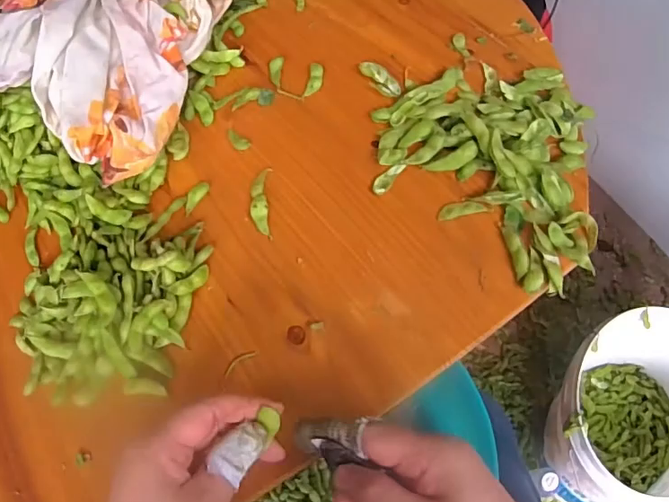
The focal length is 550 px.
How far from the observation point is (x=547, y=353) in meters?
1.175

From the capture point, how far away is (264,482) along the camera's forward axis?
349 millimetres

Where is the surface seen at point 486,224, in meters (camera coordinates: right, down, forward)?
(0.122, -0.022, 0.432)

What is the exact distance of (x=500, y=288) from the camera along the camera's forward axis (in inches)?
15.92

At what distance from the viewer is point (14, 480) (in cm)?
36.6

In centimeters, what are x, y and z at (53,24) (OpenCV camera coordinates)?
(-25.4, -21.3, 43.1)

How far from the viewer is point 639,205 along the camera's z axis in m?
1.184

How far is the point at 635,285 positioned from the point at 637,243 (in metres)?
0.136

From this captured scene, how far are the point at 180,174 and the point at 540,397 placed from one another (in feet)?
3.014

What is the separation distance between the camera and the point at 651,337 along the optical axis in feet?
2.726

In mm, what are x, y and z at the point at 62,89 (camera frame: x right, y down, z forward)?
(-250, -154, 455)

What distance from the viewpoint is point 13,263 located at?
47.9 centimetres

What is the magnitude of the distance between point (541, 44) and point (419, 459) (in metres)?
0.466

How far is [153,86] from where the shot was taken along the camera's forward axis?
475 millimetres

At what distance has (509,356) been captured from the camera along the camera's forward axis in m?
1.183

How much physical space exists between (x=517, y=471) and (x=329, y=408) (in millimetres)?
320
